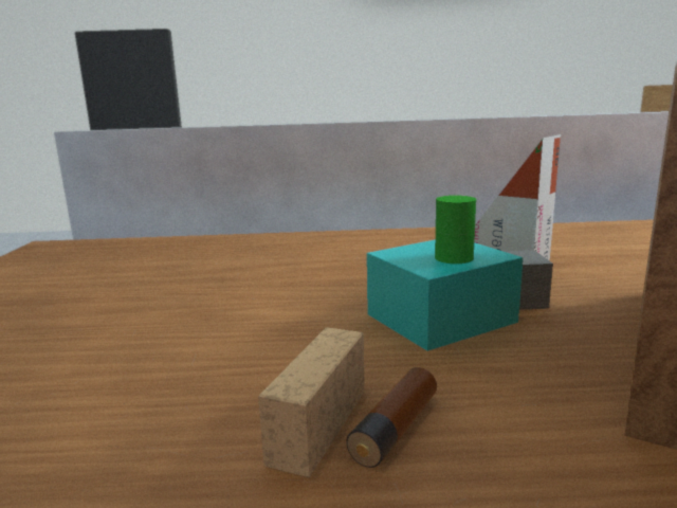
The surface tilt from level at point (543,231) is 90 degrees.
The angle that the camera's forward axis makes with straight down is 74 degrees.
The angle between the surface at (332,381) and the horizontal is 89 degrees.
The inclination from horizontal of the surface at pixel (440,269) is 0 degrees.
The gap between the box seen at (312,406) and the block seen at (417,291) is 6.4 cm.
